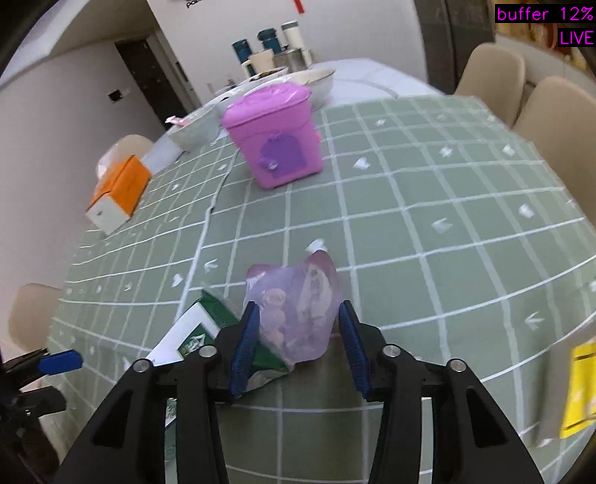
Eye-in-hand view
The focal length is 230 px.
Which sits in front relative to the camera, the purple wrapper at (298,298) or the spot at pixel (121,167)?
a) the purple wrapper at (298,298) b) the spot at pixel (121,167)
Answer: a
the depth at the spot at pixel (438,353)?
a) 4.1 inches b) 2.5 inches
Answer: a
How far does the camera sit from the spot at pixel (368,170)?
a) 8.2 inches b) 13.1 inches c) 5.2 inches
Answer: a
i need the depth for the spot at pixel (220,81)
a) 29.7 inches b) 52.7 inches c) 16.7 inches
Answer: b
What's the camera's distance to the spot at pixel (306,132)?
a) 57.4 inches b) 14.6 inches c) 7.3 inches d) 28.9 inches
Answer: c
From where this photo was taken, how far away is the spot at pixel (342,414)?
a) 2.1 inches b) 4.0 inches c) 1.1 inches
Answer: b
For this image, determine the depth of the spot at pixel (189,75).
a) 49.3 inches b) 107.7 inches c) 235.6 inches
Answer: a
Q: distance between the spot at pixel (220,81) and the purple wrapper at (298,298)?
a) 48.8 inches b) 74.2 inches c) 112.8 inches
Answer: b
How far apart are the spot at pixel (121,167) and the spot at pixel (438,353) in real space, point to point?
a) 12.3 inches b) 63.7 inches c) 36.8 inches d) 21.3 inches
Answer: d
